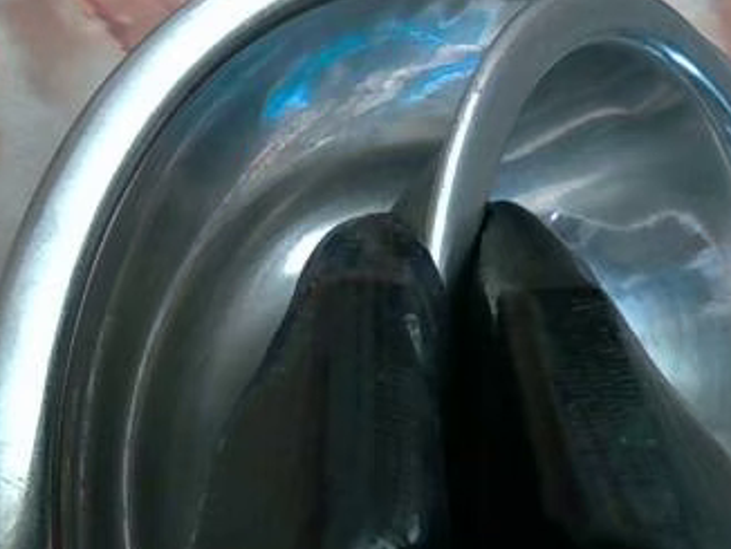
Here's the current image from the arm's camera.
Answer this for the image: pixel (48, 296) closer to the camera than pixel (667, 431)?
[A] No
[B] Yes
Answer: A
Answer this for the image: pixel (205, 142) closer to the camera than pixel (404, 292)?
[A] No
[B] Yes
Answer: A
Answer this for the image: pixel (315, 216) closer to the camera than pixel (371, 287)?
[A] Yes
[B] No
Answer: B
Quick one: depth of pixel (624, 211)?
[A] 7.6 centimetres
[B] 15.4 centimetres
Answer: B
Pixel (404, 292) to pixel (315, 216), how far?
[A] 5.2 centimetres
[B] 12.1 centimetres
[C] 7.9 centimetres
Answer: C
